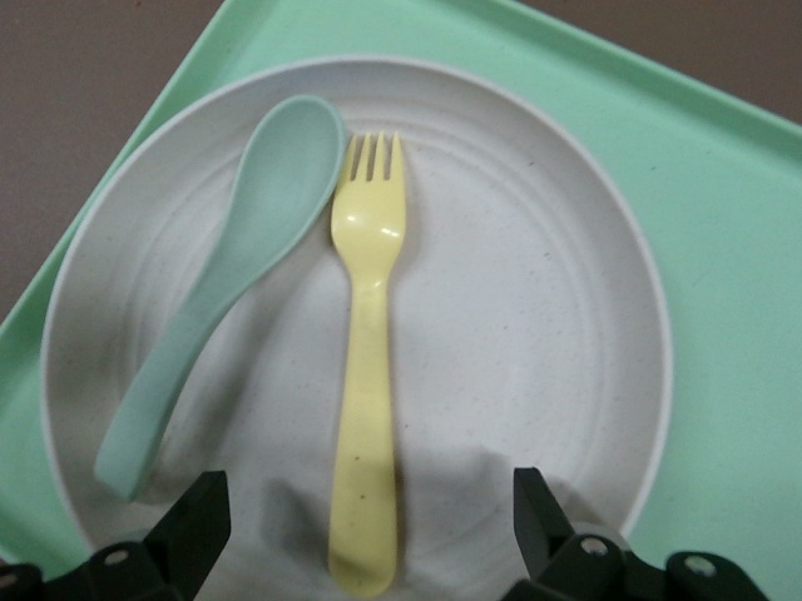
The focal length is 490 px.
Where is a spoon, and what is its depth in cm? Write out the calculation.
Location: (291, 163)
Edge pixels: (124, 498), (323, 101)
Span in the image = √((323 - 124)² + (498 - 101)²) = 444 px
Actual span ≈ 14.4 cm
Depth = focal length × actual span / span in the image = 490 × 14.4 / 444 = 15.9 cm
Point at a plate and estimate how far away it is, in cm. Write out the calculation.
Location: (530, 341)
Edge pixels: (45, 326), (668, 330)
Span in the image = √((668 - 45)² + (330 - 326)²) = 623 px
Actual span ≈ 19.9 cm
Depth = focal length × actual span / span in the image = 490 × 19.9 / 623 = 15.7 cm
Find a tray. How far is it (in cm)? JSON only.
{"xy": [706, 168], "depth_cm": 17.8}
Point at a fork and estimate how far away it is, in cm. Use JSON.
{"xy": [369, 213], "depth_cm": 16.9}
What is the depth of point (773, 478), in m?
0.158
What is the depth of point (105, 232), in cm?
16.7
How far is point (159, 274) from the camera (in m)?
0.177
